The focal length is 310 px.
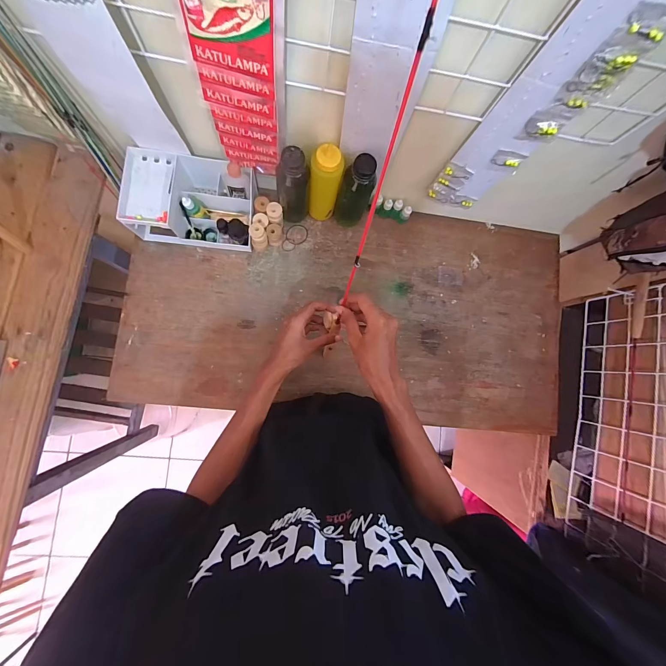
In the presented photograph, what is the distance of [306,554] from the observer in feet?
0.773

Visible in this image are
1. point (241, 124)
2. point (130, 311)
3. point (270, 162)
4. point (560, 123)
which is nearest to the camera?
point (560, 123)

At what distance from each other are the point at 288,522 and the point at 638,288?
79.3 centimetres

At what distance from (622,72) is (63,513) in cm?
193.2

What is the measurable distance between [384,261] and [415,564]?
585 millimetres

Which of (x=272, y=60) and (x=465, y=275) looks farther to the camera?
(x=465, y=275)

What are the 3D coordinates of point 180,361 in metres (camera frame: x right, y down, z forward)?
(-0.315, 0.059, 0.638)

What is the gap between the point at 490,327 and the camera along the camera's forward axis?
732mm

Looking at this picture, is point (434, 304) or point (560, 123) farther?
point (434, 304)

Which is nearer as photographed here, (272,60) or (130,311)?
(272,60)

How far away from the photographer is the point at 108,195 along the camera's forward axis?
0.595 m

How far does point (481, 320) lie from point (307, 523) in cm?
62.8

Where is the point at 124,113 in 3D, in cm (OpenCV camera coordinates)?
(-32.2, -33.9, 47.6)

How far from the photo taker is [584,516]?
673 millimetres

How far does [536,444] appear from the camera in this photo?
84.7 centimetres

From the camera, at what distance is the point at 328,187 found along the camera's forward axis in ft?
1.953

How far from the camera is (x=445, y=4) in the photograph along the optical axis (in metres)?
0.313

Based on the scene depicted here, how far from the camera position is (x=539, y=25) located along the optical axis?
0.331m

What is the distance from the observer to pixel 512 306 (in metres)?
0.739

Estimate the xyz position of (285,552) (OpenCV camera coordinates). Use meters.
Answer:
(-0.038, 0.176, 0.248)

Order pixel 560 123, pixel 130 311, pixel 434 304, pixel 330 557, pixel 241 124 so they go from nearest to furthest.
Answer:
1. pixel 330 557
2. pixel 560 123
3. pixel 241 124
4. pixel 130 311
5. pixel 434 304

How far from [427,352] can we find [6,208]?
0.863 metres

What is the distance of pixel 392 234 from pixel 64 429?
1.198 metres
